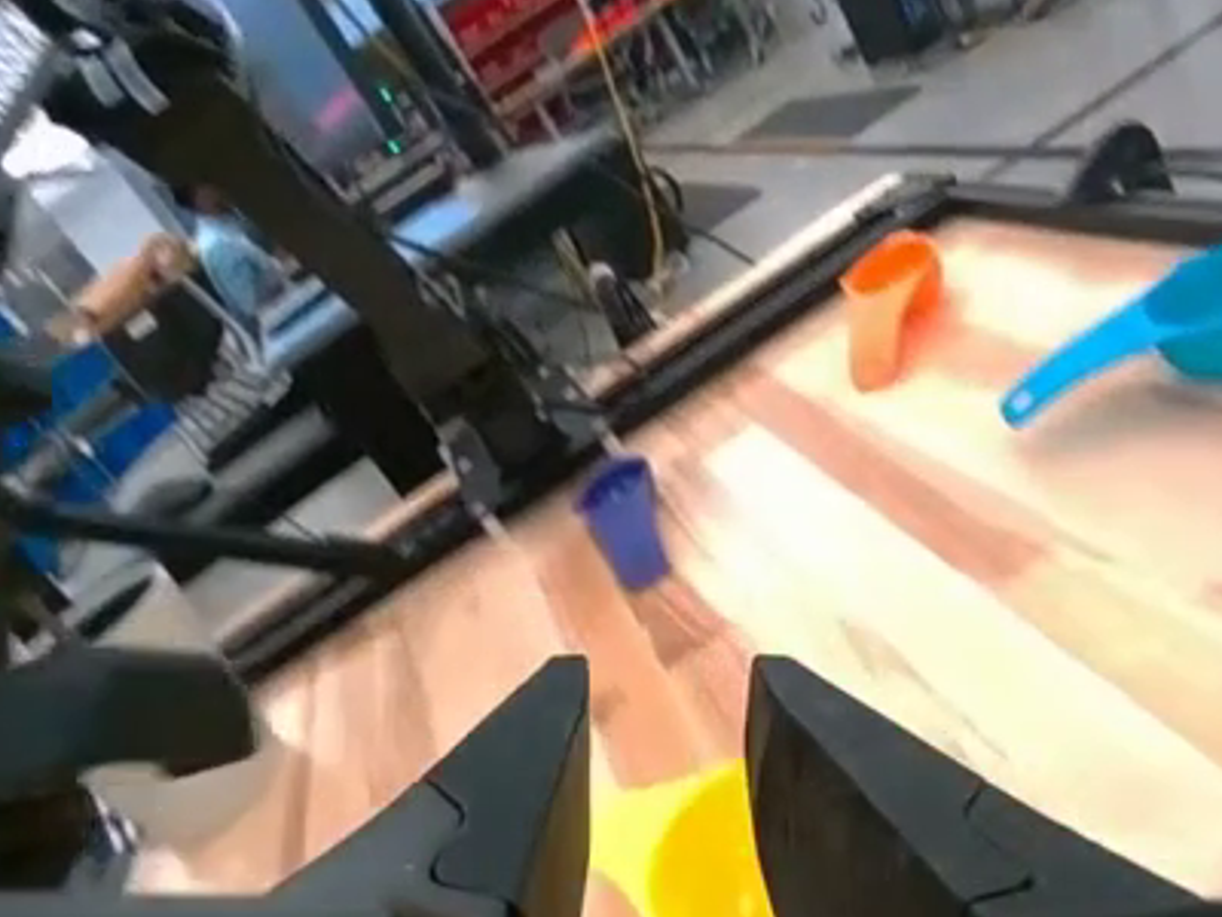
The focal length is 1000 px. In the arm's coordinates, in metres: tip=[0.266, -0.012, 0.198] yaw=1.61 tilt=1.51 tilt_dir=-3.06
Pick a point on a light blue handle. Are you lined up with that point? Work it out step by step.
Light blue handle: at (1125, 337)
Spot straight below the gripper: below the image
Offset right in the image: about 0.171 m
Offset up in the image: about 0.344 m
Image right, in the arm's axes = (cos(yaw), sin(yaw)) = (cos(1.61), sin(1.61)) = (-0.039, 0.999)
Image up, in the arm's axes = (-sin(yaw), cos(yaw)) = (-0.999, -0.039)
Move = offset right * image right + offset up * image up = 0.171 * (-0.039, 0.999) + 0.344 * (-0.999, -0.039) = (-0.350, 0.157) m
Target = tip + move = (0.266, -0.012) + (-0.350, 0.157) = (-0.084, 0.145) m
Distance to move = sqrt((-0.350)^2 + 0.157^2) = 0.384 m
Lined up (within 0.02 m)? 0.384 >= 0.02, so no
